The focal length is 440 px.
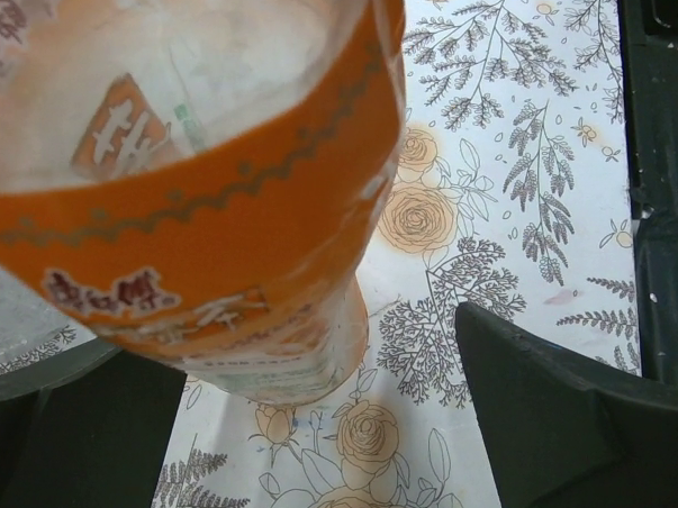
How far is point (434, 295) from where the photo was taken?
20.9 cm

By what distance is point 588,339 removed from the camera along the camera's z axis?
200mm

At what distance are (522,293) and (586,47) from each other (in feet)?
0.55

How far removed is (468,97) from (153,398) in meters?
0.22

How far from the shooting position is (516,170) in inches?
9.23

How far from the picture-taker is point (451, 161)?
0.777 ft

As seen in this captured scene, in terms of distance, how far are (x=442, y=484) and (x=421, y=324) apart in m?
0.07

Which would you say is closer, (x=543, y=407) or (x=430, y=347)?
(x=543, y=407)

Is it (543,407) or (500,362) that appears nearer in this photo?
(543,407)

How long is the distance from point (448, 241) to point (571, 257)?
0.198 feet

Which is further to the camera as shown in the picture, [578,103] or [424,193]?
[578,103]

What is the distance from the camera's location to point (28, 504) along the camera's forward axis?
0.235 feet

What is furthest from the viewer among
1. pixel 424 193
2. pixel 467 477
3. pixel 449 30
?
pixel 449 30

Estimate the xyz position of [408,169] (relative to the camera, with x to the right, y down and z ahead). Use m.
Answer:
(0.037, -0.045, 0.235)

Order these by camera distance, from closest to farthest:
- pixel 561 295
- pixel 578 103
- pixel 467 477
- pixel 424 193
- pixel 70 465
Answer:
pixel 70 465 < pixel 467 477 < pixel 561 295 < pixel 424 193 < pixel 578 103

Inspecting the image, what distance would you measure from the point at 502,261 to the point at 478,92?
104 millimetres

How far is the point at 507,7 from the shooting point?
0.920 ft

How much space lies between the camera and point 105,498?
0.10 meters

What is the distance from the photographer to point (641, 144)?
243 millimetres

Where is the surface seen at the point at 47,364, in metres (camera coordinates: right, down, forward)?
(-0.061, 0.023, 0.090)

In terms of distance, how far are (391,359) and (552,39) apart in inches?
8.63

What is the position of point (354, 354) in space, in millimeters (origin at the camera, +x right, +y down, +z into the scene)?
(6, 42, 183)

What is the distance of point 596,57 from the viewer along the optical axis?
0.26m
